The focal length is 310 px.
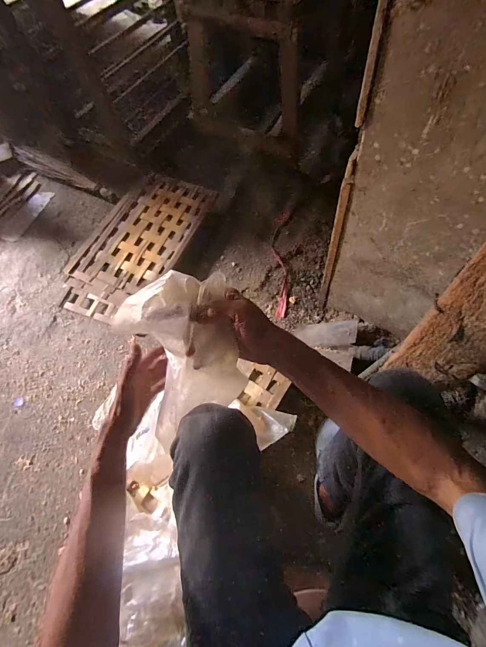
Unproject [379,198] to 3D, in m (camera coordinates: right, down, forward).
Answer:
(0.267, -0.245, 0.598)

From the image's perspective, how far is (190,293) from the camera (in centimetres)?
36.0

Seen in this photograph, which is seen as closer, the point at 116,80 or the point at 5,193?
the point at 116,80

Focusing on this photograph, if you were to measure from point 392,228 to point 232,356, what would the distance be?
1.538ft

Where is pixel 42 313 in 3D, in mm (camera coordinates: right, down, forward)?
(-755, -36, 1155)

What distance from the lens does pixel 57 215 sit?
4.355 feet

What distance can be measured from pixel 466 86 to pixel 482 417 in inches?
33.60

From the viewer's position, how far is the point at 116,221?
47.70 inches

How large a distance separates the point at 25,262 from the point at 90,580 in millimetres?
1245

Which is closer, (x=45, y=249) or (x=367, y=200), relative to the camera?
(x=367, y=200)

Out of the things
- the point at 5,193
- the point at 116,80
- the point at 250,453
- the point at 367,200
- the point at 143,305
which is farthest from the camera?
the point at 5,193

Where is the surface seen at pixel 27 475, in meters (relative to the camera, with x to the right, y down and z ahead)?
(-0.652, 0.460, 0.925)

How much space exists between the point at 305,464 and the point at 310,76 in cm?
126.8

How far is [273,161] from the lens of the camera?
4.059ft

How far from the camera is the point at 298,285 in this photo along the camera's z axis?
1.121 m

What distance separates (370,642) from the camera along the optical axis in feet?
1.057

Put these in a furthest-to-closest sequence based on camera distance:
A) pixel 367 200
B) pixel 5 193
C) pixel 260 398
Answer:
pixel 5 193, pixel 260 398, pixel 367 200

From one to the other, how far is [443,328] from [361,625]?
0.362m

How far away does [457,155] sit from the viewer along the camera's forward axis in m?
0.468

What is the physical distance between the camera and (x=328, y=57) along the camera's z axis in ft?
3.265

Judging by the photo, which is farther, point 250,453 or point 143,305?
point 250,453

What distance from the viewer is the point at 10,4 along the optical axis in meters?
1.020

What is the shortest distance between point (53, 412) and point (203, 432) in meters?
0.852
